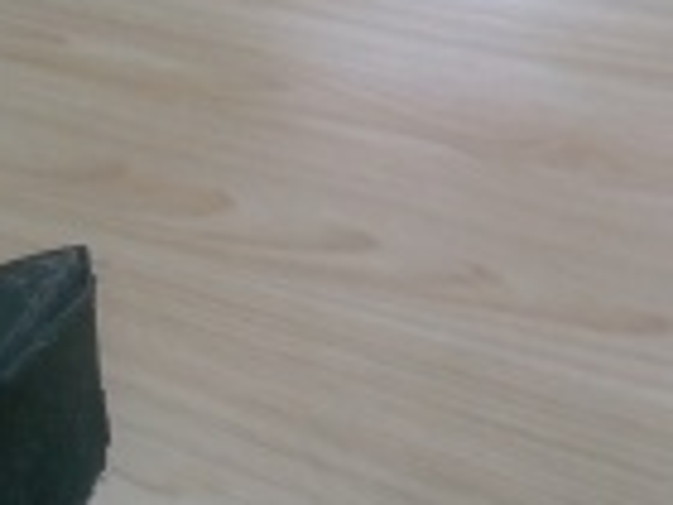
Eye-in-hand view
What's the additional depth of the point at (132,189) compared with the point at (209,353) (millimeters)?
Answer: The depth gap between the point at (209,353) and the farther point at (132,189) is 58 mm.
The point at (502,93) is how far from the camera (millimeters)?
Answer: As far as I can tell, the point at (502,93) is 351 mm from the camera.
please estimate depth for the point at (108,199)
(in millimeters)
Answer: As far as I can tell, the point at (108,199) is 331 mm from the camera.
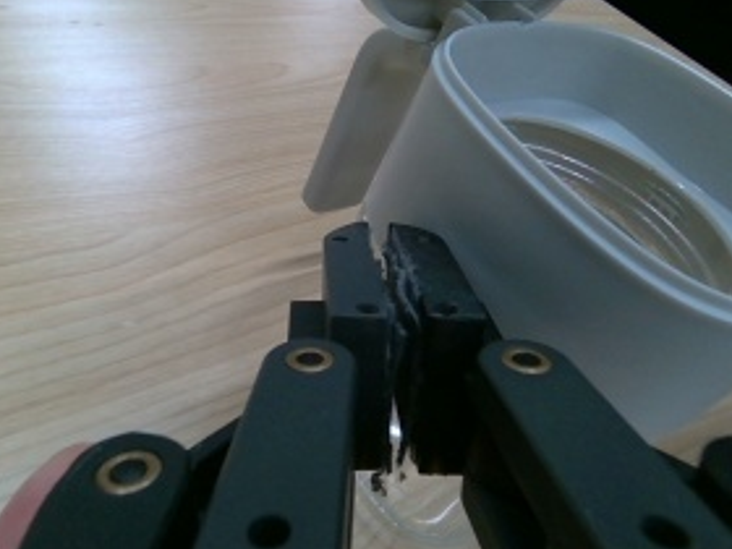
What's the additional depth of the point at (273,14) compared with the point at (160,545) (millimeters)?
Answer: The depth gap between the point at (160,545) and the farther point at (273,14) is 268 mm.
The point at (249,194) is how far from the camera (millimeters)?
Answer: As far as I can tell, the point at (249,194) is 212 mm from the camera.
please estimate depth for the point at (707,236)
(in millimeters)
Answer: As far as I can tell, the point at (707,236) is 118 mm from the camera.
